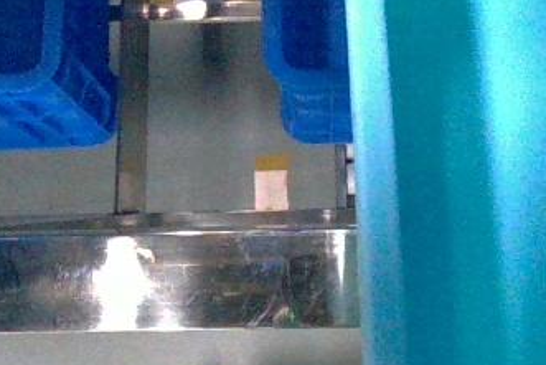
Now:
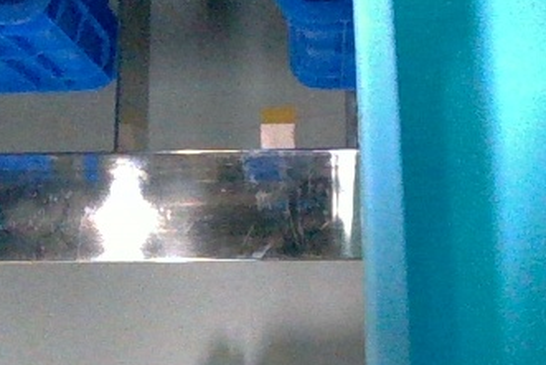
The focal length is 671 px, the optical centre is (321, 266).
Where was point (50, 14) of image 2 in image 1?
[56, 80]
